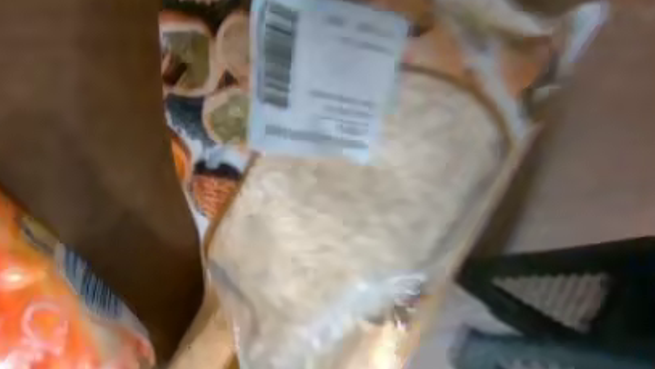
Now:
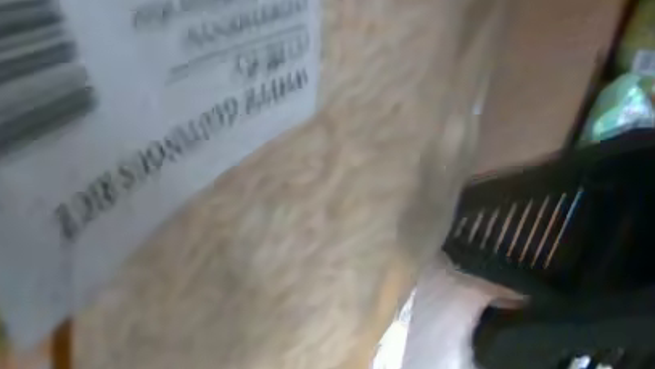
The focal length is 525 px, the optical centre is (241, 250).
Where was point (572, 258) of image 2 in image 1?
[583, 323]
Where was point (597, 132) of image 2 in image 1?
out of view
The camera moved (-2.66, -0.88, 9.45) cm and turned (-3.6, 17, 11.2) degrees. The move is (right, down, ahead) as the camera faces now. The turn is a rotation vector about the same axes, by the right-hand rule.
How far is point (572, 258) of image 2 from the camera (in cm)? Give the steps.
Match in image 1: (583, 323)
Lens distortion: small
Without the rotation = (583, 323) rotated by (3.6, -17, -11.2) degrees = (396, 238)
Parallax in x = 396 - 572 = -176 px
Pixels from centre = 396 - 241 = 155 px
Depth = (focal length * move right - pixels from centre * move ahead) / parallax = (525 * (-2.66) - 155 * 9.45) / (-176) = (-1396.5 - 1464.75) / (-176) = -2861.25 / (-176) = 16.3 cm
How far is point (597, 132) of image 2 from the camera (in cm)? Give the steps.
Match in image 1: out of view, so can't triangulate
Estimated depth ~ 30.9 cm
